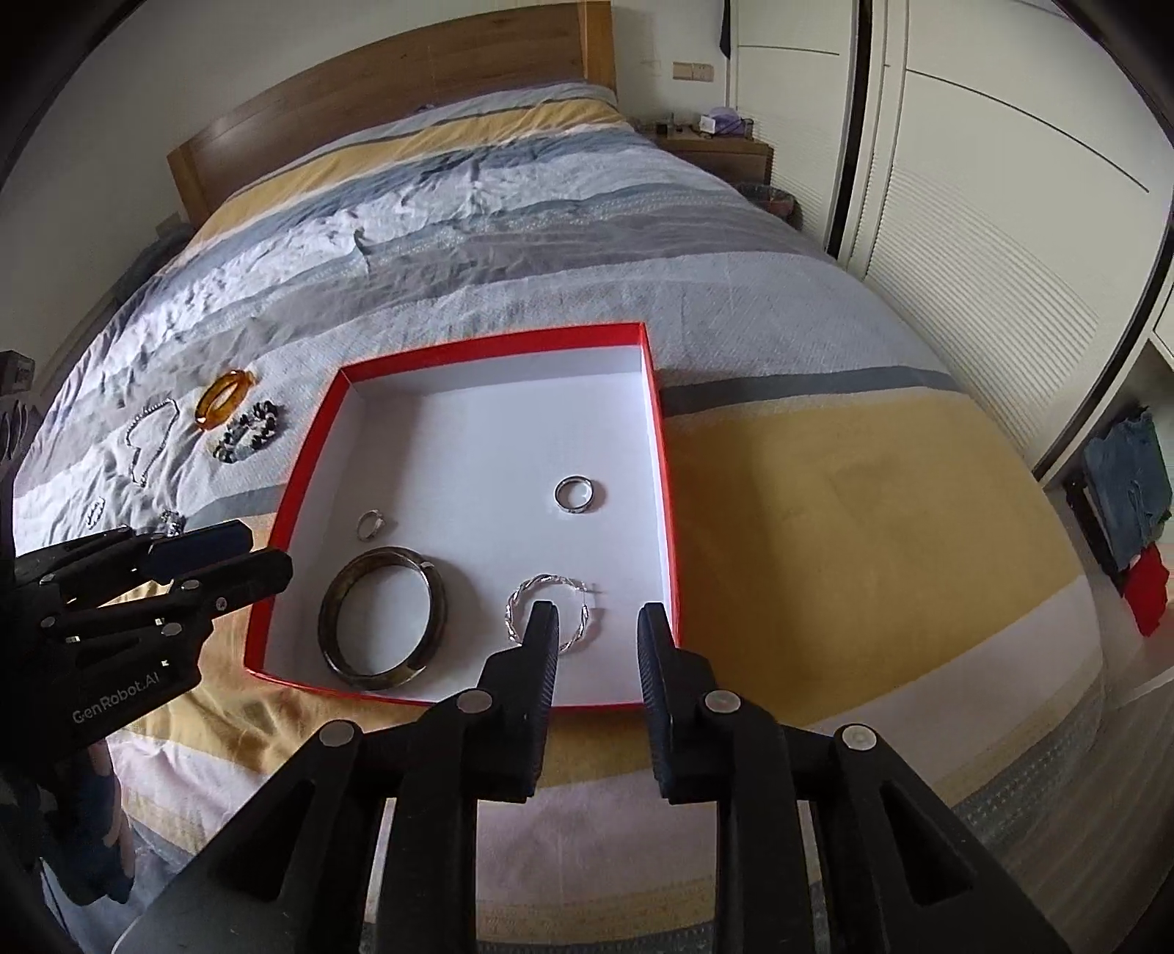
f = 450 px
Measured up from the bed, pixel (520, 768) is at 108 mm.
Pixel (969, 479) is 0 mm above the bed.
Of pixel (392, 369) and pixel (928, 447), pixel (928, 447) is lower.
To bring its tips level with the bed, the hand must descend 60 mm.
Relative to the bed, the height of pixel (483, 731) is 105 mm.
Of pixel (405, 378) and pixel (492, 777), pixel (405, 378) is lower.
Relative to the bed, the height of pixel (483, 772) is 109 mm.
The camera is 186 mm above the bed.
